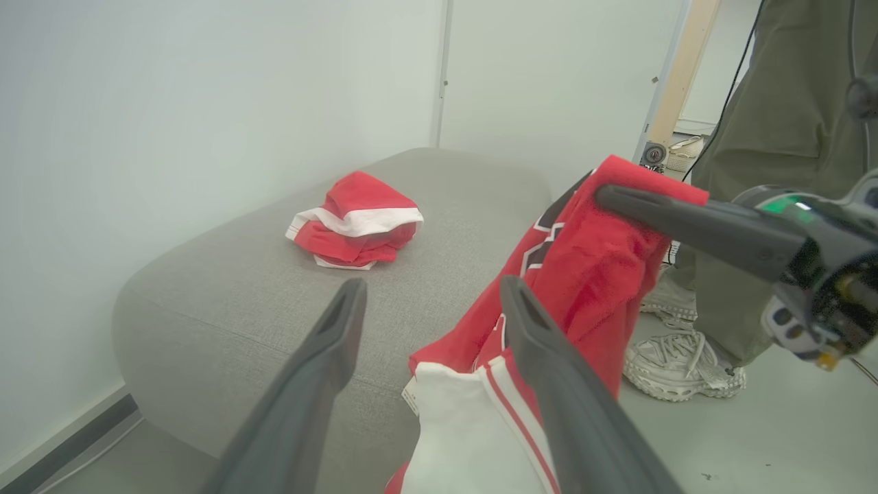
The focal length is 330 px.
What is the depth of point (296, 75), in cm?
76.7
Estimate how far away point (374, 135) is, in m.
1.153
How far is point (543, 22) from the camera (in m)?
1.273
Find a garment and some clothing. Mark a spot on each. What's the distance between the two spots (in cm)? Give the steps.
Garment: pixel (354, 230), depth ~ 39.7 cm
Clothing: pixel (586, 256), depth ~ 16.6 cm
Offset across the image ~ 18.0 cm
Depth offset = 39.7 - 16.6 = 23.1 cm
Total distance = sqrt(offset across the image**2 + depth offset**2) = sqrt(18.0**2 + 23.1**2) = 29.3 cm
